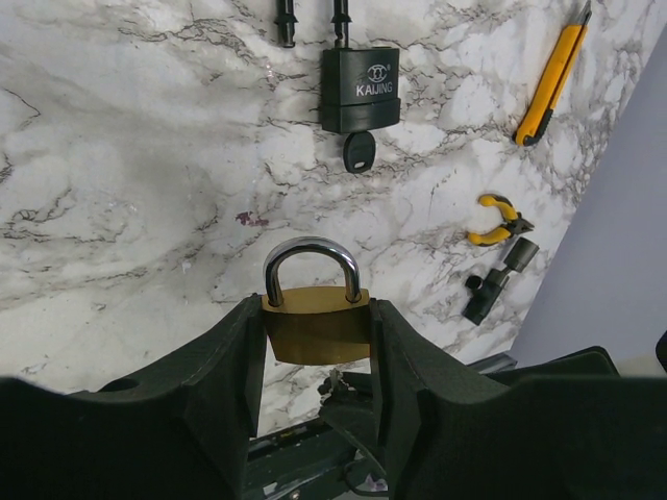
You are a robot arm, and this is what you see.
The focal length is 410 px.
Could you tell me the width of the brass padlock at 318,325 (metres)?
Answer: approx. 0.036 m
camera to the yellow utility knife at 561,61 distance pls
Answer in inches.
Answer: approx. 16.1 in
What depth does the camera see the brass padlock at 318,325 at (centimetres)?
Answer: approx. 12.8 cm
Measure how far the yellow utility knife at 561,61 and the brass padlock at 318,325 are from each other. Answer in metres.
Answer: approx. 0.424 m
